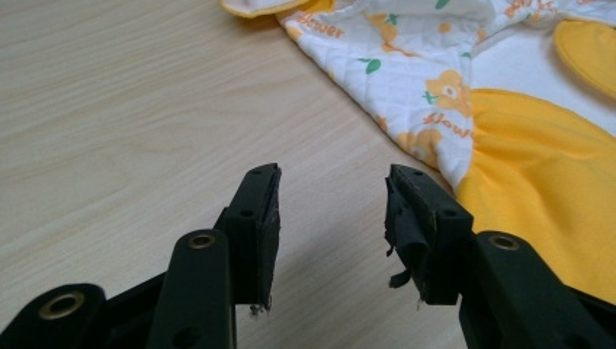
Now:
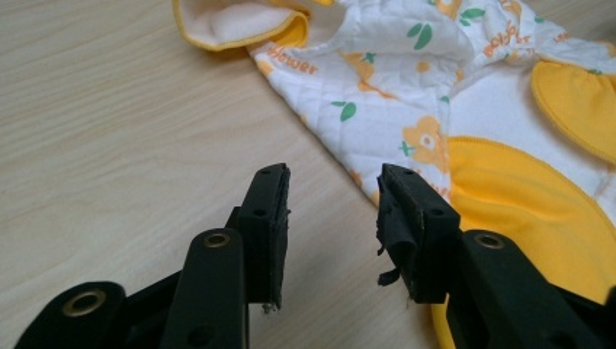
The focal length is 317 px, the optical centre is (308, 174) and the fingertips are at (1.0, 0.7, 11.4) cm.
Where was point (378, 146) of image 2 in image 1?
[402, 95]
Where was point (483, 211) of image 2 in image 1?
[506, 148]
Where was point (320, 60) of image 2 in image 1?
[346, 23]
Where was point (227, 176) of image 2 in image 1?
[261, 123]
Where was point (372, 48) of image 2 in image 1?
[395, 9]
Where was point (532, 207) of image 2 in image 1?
[556, 146]
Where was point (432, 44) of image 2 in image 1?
[452, 2]
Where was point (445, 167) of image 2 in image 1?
[468, 113]
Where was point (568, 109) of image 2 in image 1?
[593, 62]
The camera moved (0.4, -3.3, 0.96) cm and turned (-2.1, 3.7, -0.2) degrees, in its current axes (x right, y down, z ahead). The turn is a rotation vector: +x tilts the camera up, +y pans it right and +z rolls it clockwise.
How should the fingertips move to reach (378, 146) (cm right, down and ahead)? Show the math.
In image 1: (402, 95)
Lens distortion: small
With the camera's turn undone = (402, 95) rotated by (2.1, -3.7, 0.2) degrees = (381, 84)
Shift in y = 84 - 146 = -62 px
Pixels from centre = 84 - 174 = -90 px
Depth = (focal length * move down - pixels from centre * move ahead) / shift = (317 * (-3.3) - (-90) * 0.96) / (-62) = (-1046.1 - (-86.4)) / (-62) = -959.7 / (-62) = 15.5 cm
Right of the camera = (x - centre x) * depth / focal length = (378 - 308) * 15.5 / 317 = 3.4 cm
Down from the camera = (y - centre y) * depth / focal length = (146 - 174) * 15.5 / 317 = -1.4 cm
Offset = (right, down, depth) - fingertips = (3.4, -1.4, 15.5) - (1.0, 0.7, 11.4) = (2.4, -2.1, 4.1) cm
Between the fingers? no
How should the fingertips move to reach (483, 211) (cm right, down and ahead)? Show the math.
In image 1: (506, 148)
Lens distortion: small
With the camera's turn undone = (506, 148) rotated by (2.1, -3.7, 0.2) degrees = (479, 138)
Shift in y = 138 - 211 = -73 px
Pixels from centre = 138 - 174 = -36 px
Depth = (focal length * move down - pixels from centre * move ahead) / shift = (317 * (-3.3) - (-36) * 0.96) / (-73) = (-1046.1 - (-34.56)) / (-73) = -1011.54 / (-73) = 13.9 cm
Right of the camera = (x - centre x) * depth / focal length = (483 - 308) * 13.9 / 317 = 7.7 cm
Down from the camera = (y - centre y) * depth / focal length = (211 - 174) * 13.9 / 317 = 1.6 cm
Offset = (right, down, depth) - fingertips = (7.7, 1.6, 13.9) - (1.0, 0.7, 11.4) = (6.7, 0.9, 2.5) cm
Between the fingers? no
